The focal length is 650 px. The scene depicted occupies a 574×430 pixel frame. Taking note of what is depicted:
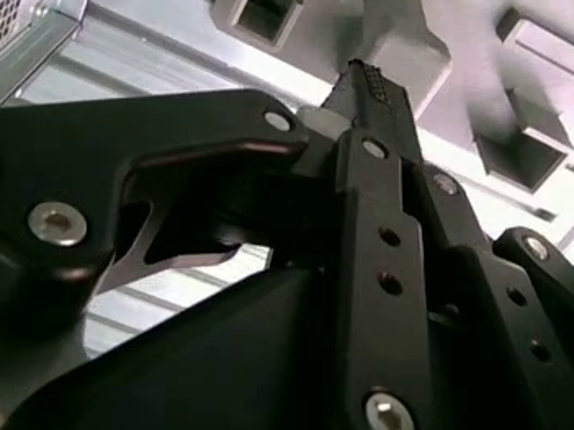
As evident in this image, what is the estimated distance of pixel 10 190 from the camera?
0.256 ft

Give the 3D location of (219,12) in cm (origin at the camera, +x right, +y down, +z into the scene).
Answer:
(-3.6, -11.1, 34.6)

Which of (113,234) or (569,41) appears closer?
(113,234)

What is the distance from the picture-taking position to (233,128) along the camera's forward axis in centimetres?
10.8

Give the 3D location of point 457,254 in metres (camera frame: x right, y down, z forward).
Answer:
(0.028, 0.006, 0.105)

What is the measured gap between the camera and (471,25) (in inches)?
13.19

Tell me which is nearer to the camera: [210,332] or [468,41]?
[210,332]

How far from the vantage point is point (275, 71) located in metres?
0.369

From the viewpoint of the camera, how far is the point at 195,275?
47.8cm

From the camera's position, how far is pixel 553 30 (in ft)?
1.090

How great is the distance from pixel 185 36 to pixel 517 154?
0.673ft

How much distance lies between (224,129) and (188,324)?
39mm

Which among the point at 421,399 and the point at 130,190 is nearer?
the point at 421,399

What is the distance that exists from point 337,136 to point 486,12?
237 millimetres

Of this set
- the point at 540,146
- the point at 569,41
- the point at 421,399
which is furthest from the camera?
the point at 540,146

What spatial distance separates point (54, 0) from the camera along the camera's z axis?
0.339m

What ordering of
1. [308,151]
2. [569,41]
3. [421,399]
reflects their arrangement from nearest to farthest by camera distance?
[421,399] < [308,151] < [569,41]

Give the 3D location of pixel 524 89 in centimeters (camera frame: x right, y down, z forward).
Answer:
(13.5, -7.1, 35.6)

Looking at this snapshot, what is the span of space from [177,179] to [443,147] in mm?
312

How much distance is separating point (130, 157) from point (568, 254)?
1.326 feet

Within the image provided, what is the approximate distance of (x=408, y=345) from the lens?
7.8 centimetres

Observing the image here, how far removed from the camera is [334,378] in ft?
0.231
